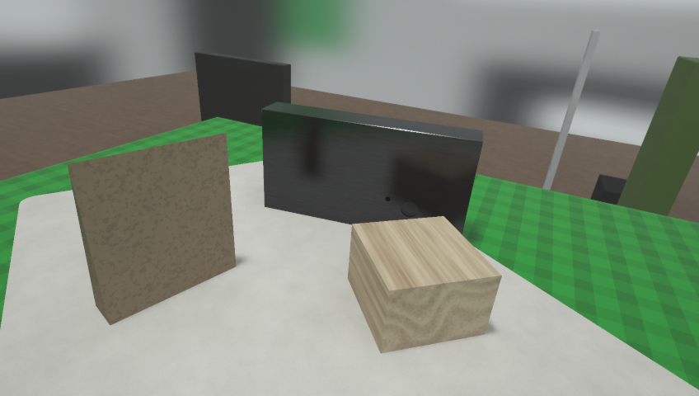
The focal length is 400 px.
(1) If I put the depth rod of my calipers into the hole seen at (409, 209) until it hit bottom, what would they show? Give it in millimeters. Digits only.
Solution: 3
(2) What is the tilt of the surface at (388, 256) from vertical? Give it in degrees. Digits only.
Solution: 90
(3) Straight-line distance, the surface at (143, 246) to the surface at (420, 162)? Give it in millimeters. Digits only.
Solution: 230
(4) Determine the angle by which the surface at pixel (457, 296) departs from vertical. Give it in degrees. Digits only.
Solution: 0
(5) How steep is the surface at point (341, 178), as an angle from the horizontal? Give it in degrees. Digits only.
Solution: 90
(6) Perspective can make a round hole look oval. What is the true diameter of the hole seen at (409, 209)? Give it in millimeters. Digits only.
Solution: 16
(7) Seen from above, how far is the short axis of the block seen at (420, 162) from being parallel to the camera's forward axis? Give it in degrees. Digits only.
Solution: 16
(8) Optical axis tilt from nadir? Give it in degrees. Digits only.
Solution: 64
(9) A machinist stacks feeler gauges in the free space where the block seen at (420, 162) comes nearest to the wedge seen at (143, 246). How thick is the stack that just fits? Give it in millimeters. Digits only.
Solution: 92
